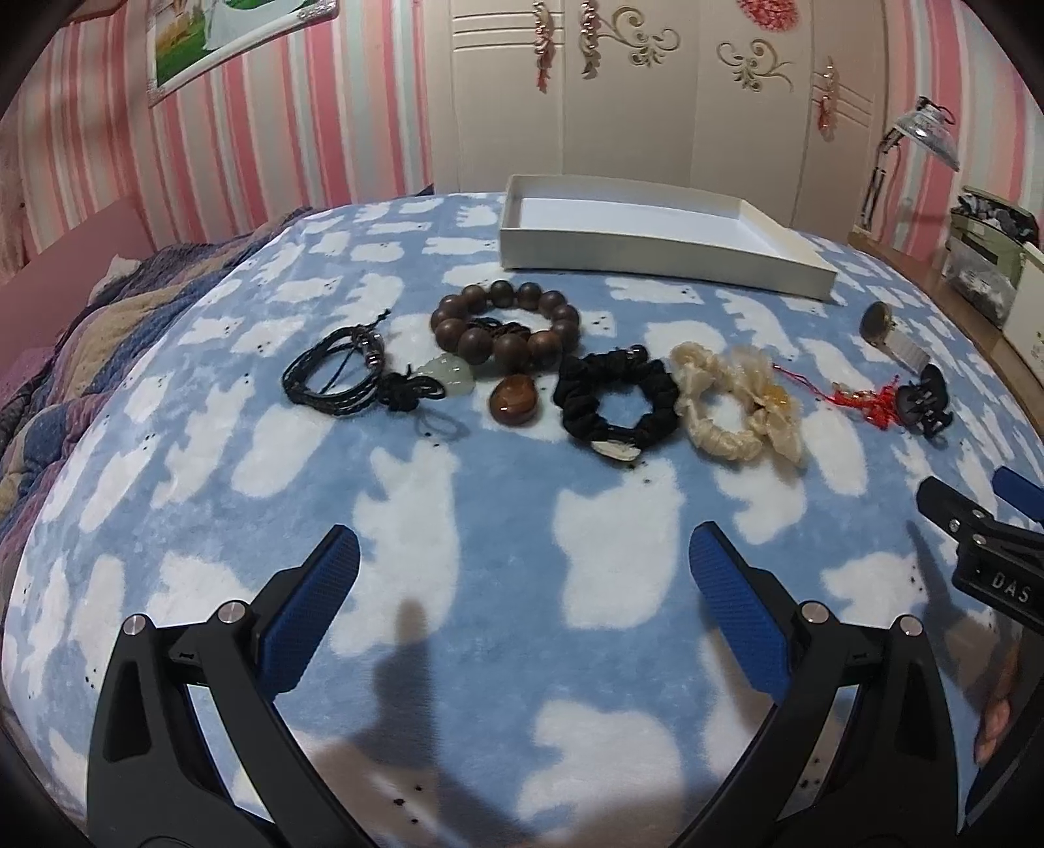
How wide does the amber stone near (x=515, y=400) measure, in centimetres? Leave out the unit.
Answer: 2.5
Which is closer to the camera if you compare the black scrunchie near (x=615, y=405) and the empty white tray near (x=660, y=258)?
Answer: black scrunchie
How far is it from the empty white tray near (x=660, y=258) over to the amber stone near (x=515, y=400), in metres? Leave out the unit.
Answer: 0.201
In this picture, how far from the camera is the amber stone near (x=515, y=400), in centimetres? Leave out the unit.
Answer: 19.2
